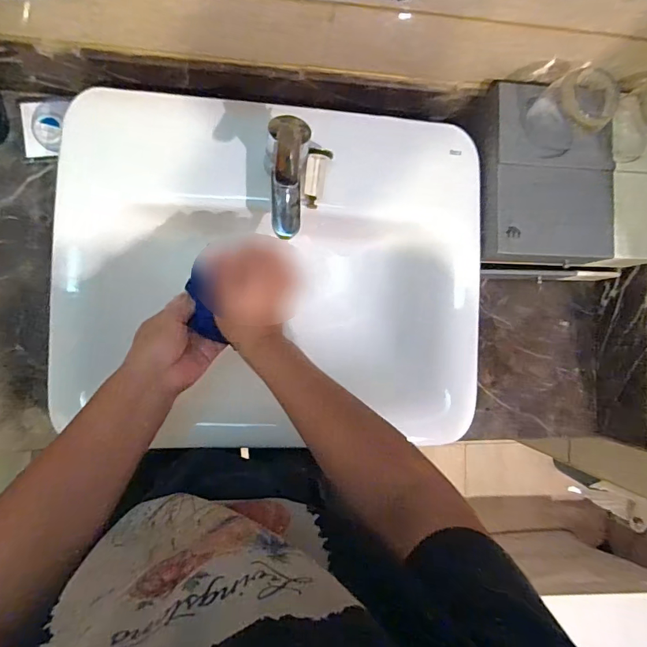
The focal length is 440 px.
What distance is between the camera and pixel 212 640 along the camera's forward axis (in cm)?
21.5

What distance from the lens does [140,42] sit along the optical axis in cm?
52.9

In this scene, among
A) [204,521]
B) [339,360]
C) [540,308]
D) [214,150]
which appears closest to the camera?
[204,521]

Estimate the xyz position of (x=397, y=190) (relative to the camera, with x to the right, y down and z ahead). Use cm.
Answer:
(10.2, -18.1, 59.9)

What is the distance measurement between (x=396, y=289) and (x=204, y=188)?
0.294m

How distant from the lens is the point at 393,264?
2.015 feet

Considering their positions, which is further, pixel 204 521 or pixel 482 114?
pixel 482 114

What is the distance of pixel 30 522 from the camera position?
1.056 ft

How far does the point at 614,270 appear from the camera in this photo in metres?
0.660

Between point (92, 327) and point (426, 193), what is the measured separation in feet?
1.540

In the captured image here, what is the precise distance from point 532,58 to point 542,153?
11.5 centimetres

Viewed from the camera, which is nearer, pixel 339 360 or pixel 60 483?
pixel 60 483

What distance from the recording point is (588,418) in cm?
71.4

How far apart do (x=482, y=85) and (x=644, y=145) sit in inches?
9.08

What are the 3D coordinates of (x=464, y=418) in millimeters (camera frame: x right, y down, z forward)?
(187, 126, 580)

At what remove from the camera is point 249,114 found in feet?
1.796

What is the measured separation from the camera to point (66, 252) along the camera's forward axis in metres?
0.526

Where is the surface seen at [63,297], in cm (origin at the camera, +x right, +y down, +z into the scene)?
(-31.3, -3.2, 52.7)

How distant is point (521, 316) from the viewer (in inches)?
28.27

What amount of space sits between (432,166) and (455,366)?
10.66 inches

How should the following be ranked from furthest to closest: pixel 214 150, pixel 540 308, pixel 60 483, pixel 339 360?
pixel 540 308, pixel 339 360, pixel 214 150, pixel 60 483

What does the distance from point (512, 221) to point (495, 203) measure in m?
0.032

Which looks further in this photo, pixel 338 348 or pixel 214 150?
pixel 338 348
